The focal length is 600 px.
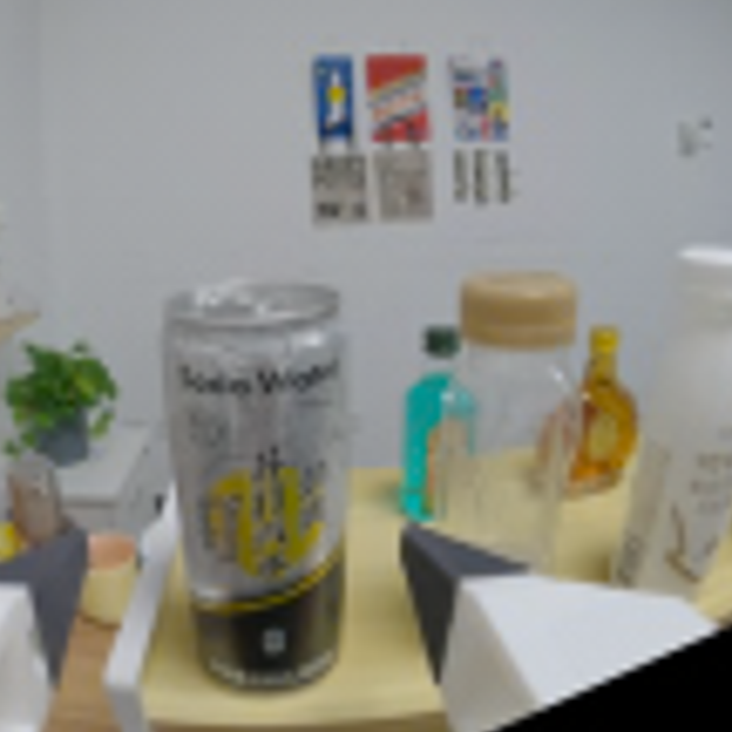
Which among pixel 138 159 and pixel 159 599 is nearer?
pixel 159 599

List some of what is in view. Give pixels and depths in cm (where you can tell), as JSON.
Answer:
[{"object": "potted green plant", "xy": [57, 403], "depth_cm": 124.1}, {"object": "cork-coloured lid", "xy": [518, 308], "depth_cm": 16.9}, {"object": "small amber bottle", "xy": [606, 410], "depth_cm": 31.6}, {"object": "tall white bottle", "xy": [708, 416], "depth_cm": 19.2}, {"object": "blue-green bottle", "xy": [437, 416]}, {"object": "tall drink can", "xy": [254, 484], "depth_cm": 16.0}]

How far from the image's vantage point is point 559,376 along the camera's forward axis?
0.182 meters

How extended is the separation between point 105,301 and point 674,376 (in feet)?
6.542

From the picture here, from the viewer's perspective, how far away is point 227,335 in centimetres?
14.8

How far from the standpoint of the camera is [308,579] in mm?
178

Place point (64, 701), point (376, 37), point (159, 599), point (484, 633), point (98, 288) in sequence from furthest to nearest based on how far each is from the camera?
point (98, 288) → point (376, 37) → point (64, 701) → point (159, 599) → point (484, 633)

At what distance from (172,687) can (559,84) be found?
218.2cm

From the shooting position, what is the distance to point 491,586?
101 mm

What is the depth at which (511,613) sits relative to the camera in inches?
3.53

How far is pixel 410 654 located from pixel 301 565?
0.080m

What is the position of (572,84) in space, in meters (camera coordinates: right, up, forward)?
(0.810, 0.966, 1.908)

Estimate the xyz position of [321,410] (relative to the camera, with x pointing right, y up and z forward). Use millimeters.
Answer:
(-12, -12, 162)

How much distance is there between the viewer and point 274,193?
187.1 centimetres

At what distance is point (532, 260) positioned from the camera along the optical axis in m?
2.072

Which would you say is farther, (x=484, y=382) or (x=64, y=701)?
(x=64, y=701)

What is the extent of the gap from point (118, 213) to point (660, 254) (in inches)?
81.63

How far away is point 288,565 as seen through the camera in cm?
17.2
